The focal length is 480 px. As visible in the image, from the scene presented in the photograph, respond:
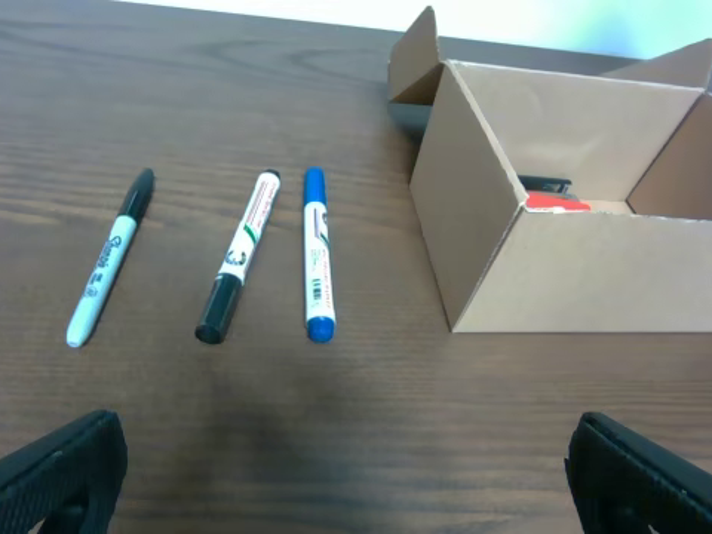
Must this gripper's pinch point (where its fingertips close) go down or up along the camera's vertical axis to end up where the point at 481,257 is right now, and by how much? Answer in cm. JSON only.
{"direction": "up", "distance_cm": 3.9}

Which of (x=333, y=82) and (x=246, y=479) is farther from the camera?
(x=333, y=82)

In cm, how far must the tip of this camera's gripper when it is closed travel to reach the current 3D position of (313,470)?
13.7

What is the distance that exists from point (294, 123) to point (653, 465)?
0.376 metres

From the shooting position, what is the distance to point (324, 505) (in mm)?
209

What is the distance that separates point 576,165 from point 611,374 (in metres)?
0.169

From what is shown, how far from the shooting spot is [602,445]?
0.278ft

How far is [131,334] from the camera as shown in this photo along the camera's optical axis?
0.248 metres

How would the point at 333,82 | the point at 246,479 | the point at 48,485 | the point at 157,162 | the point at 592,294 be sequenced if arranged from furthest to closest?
the point at 333,82 → the point at 157,162 → the point at 592,294 → the point at 246,479 → the point at 48,485

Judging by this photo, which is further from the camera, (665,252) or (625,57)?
(625,57)

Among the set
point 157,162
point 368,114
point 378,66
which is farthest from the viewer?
point 378,66

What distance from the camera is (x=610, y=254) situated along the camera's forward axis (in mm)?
235

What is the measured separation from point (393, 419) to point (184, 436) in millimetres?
100

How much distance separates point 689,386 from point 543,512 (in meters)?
0.133

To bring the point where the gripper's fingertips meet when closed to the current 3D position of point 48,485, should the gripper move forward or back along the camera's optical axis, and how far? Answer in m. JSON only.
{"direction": "back", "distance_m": 0.024}

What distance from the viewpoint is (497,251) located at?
0.762 ft

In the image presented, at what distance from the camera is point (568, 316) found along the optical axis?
0.915 feet

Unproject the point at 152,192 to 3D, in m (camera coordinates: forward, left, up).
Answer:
(0.317, 0.136, 0.050)

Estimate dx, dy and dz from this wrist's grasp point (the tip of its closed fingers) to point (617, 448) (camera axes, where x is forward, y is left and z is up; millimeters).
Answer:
(-15, -47, 4)

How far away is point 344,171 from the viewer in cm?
37.2

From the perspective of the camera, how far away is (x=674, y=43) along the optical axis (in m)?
0.632

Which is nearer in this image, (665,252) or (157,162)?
(665,252)

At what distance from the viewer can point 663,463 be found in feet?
0.237

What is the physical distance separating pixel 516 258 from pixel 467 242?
3.5 cm

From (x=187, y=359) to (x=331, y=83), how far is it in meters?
0.318

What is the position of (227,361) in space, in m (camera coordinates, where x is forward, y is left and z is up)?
(0.247, 0.067, -0.049)

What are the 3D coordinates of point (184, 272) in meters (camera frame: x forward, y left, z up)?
(0.281, 0.101, -0.003)
